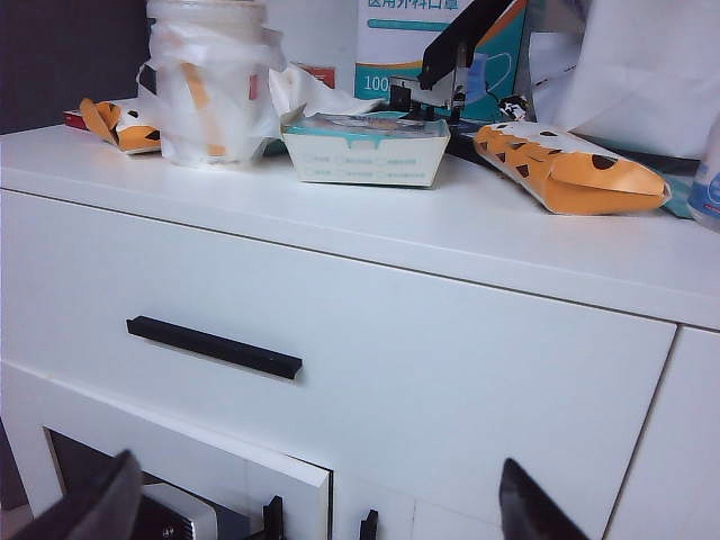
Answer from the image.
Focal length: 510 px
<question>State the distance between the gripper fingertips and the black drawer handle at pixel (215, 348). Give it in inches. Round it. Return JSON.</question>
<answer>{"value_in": 12}</answer>
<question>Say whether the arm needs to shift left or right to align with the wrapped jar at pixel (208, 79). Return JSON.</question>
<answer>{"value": "left"}</answer>
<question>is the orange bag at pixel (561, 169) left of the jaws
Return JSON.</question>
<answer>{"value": false}</answer>
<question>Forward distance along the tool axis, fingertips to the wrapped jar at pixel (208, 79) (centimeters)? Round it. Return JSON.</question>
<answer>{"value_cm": 34}</answer>
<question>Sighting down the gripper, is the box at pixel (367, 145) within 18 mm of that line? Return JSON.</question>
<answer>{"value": false}</answer>
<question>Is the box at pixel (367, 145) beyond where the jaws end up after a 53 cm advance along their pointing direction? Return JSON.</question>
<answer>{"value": false}</answer>
